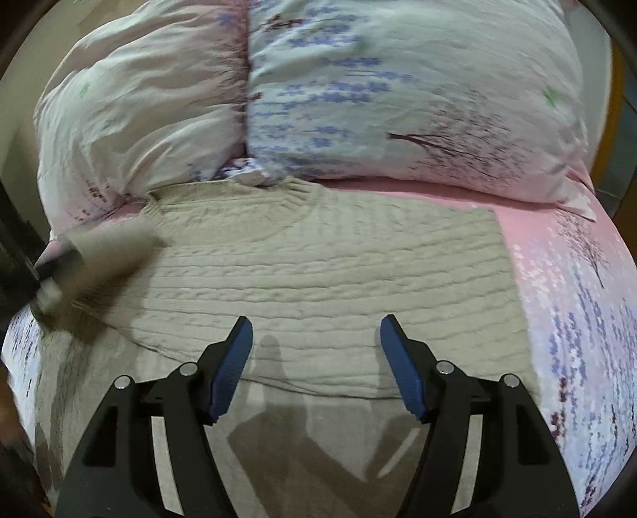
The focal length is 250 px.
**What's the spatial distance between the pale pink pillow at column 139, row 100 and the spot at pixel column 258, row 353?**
Around 10.7 inches.

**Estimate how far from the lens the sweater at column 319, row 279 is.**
Around 6.4 inches.

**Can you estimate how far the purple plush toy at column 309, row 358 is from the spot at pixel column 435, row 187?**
I'd need a view that shows the purple plush toy, and this one doesn't.

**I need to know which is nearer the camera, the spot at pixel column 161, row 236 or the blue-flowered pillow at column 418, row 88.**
The blue-flowered pillow at column 418, row 88.

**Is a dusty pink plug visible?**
Nope.

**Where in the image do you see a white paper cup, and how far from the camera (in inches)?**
I'd need a view that shows the white paper cup, and this one doesn't.

